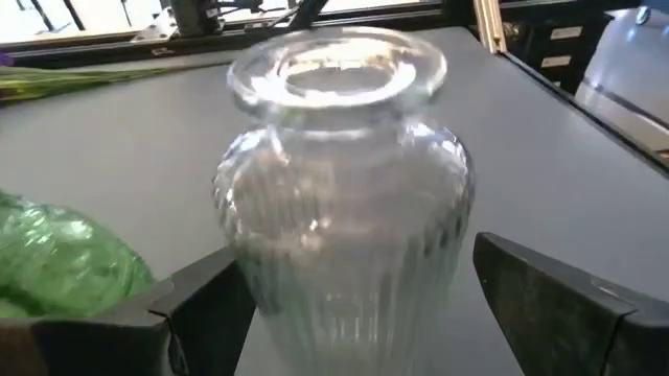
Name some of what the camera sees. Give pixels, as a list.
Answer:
- clear ribbed glass vase (341,198)
- green glass vase (63,260)
- glass wall (247,260)

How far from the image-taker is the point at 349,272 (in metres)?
0.070

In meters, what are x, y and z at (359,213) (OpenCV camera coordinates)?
(0.004, 0.004, 0.067)

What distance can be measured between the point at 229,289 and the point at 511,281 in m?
0.071

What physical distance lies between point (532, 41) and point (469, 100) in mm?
298

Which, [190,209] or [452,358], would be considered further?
[190,209]

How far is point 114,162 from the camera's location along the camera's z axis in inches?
10.75

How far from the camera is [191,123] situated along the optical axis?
1.027 feet

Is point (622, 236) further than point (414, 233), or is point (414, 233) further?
point (622, 236)

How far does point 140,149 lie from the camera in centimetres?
28.6

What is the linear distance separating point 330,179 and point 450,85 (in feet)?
1.030

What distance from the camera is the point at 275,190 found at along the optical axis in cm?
7.0

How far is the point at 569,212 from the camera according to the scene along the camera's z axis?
0.660 ft

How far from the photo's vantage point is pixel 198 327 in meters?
0.068

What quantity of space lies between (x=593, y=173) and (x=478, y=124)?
0.293ft

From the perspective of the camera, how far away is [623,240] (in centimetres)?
18.3

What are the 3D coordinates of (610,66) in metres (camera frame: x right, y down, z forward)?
(1.808, -0.827, 2.216)

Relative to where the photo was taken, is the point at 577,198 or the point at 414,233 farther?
the point at 577,198
